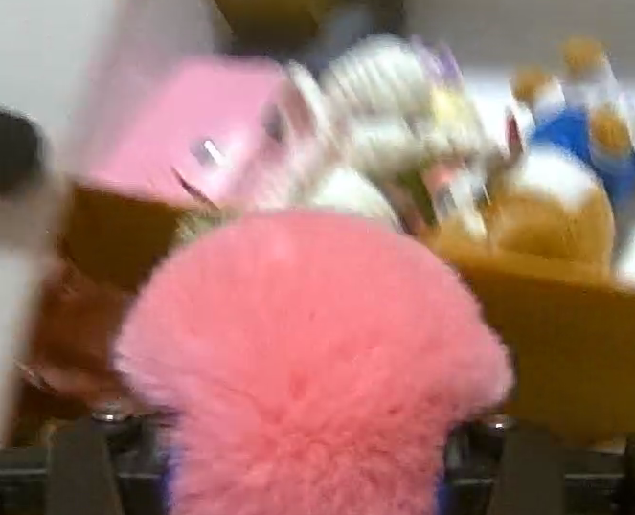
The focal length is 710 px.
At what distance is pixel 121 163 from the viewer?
312 mm

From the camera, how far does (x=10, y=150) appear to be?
0.471 feet

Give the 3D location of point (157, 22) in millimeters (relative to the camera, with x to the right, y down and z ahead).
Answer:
(-77, -113, 327)

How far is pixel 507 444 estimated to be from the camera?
92 mm

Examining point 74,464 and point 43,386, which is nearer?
point 74,464

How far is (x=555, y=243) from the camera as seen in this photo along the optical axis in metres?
0.200

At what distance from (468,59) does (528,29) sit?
36 millimetres

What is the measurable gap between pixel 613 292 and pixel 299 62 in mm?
240

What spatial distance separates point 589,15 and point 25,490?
33.5cm

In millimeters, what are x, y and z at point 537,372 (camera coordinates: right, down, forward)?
(61, 32, 189)

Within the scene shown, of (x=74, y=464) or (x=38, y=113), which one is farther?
(x=38, y=113)

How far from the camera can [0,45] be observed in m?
0.151

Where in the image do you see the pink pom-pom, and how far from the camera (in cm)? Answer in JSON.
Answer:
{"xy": [316, 388], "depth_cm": 10.7}

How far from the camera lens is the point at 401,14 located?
373 mm

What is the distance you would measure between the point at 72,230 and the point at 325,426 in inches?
7.26

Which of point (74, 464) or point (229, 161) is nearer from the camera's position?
point (74, 464)

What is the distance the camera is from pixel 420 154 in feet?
0.810

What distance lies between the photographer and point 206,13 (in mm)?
353
